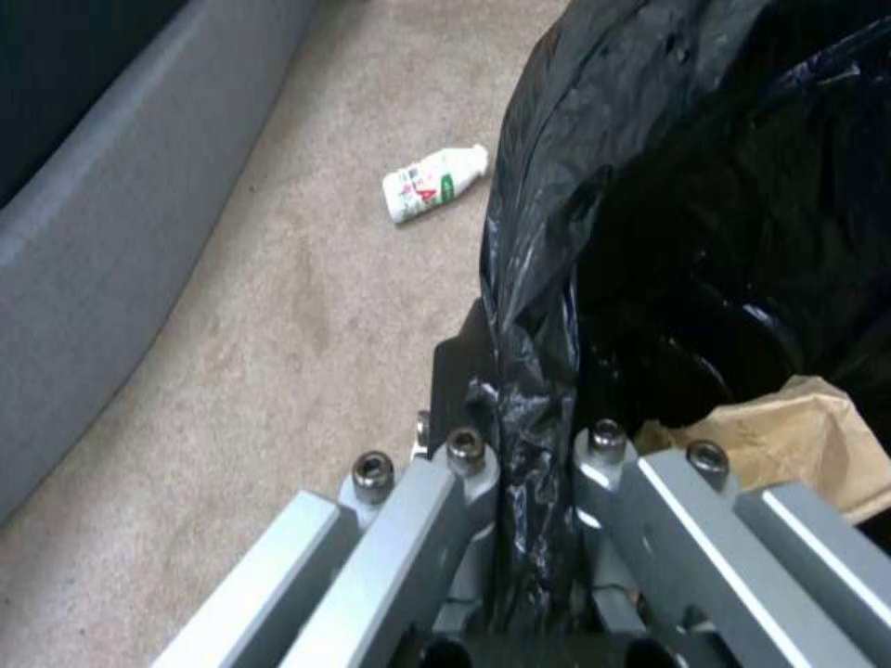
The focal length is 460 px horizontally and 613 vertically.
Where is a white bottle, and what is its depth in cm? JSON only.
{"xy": [432, 182], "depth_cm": 60.0}
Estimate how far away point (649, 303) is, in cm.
22.4
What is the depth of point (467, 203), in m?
0.63
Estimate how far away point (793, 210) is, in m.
0.20
